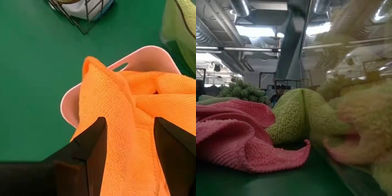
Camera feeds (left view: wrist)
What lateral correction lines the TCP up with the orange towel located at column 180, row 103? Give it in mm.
Right: 54 mm
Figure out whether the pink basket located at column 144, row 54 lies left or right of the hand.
Right
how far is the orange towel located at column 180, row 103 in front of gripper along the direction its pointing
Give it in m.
0.065 m
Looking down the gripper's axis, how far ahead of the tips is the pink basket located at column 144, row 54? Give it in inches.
4.7 in
